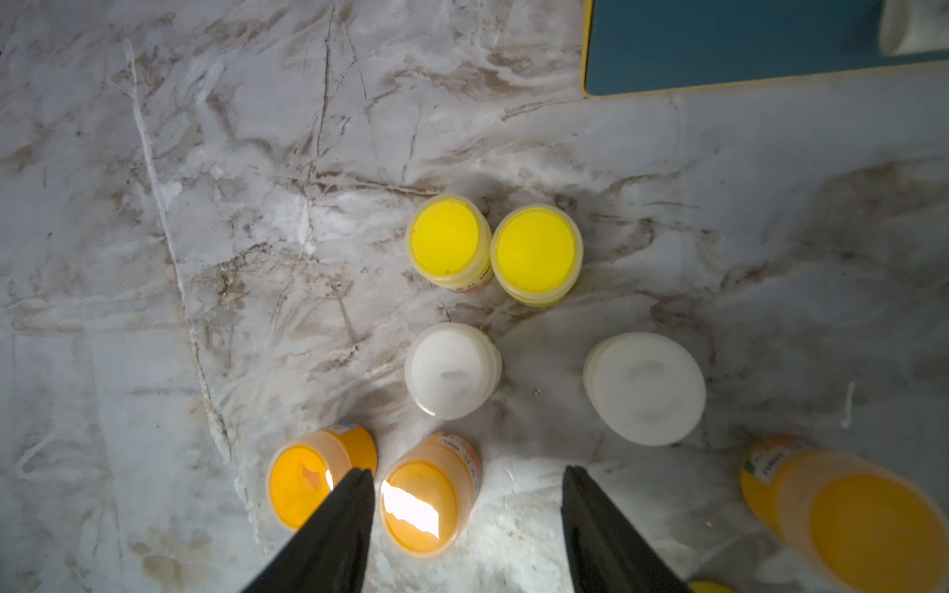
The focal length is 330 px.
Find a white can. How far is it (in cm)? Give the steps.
Pixel: (644, 384)
Edges: (598, 413), (695, 362)
Size in the image = √((695 − 598)² + (413 − 362)²) = 110 px
True size ≈ 3.4 cm
Distance from the camera = focal length × true size ÷ size in the image = 330 × 3.4 ÷ 110 = 10.2 cm
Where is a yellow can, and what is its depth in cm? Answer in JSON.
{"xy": [318, 458], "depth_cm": 13.2}
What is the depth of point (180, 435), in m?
0.192
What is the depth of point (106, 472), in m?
0.202
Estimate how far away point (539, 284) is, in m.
0.120
